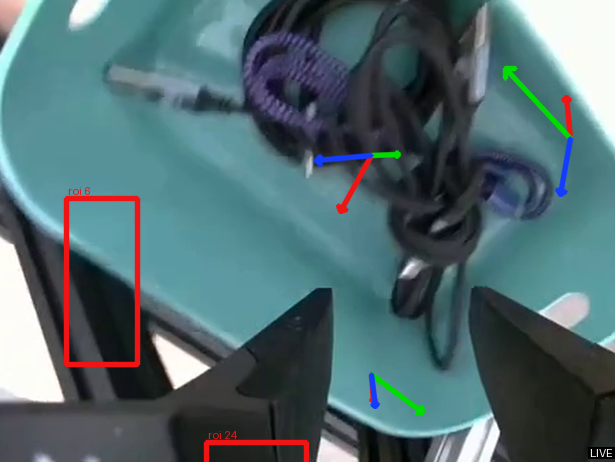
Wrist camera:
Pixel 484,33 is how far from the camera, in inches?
6.6
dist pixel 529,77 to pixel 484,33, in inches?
1.2
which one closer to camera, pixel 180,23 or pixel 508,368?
pixel 508,368
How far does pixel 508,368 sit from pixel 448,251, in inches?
5.2
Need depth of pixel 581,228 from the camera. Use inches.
7.4
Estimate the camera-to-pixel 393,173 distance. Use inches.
7.6
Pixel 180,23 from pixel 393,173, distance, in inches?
4.4
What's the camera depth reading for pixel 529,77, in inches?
7.1
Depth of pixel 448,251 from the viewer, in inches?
8.1
